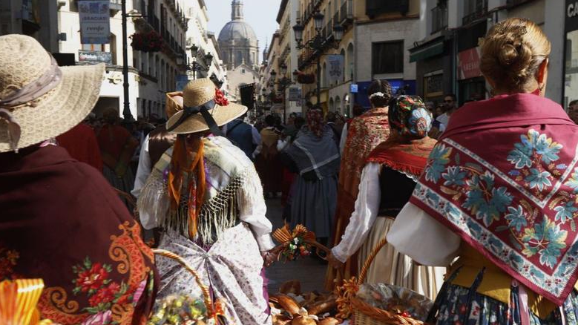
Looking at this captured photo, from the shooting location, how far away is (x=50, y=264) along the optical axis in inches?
68.1

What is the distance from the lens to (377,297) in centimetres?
269

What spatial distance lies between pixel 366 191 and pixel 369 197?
48 millimetres

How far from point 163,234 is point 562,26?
10390mm

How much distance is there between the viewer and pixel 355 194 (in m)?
5.11

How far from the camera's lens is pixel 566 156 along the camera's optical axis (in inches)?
80.0

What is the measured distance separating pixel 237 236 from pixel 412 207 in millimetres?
1397

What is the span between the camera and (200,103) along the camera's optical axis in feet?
11.7

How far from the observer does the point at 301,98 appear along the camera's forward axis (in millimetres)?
46238

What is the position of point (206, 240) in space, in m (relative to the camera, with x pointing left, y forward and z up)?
(0.46, 3.30, -0.43)

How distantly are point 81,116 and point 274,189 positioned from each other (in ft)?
37.2

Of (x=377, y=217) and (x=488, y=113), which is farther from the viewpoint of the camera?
(x=377, y=217)

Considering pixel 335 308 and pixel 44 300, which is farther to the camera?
pixel 335 308

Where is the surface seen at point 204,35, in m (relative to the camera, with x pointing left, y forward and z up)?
(11.22, 79.36, 16.89)

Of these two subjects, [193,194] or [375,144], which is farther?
[375,144]

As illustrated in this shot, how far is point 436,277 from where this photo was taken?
3849 millimetres

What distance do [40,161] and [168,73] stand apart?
44.8 metres

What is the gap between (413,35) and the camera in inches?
1054

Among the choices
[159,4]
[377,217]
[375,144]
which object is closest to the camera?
[377,217]

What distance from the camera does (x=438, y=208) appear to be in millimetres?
2104

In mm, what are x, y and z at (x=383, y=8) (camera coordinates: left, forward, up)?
(-4278, 27003, 6988)

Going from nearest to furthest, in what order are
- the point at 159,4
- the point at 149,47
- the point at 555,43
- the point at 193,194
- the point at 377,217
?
the point at 193,194
the point at 377,217
the point at 555,43
the point at 149,47
the point at 159,4

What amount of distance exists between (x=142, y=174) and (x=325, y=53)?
33959mm
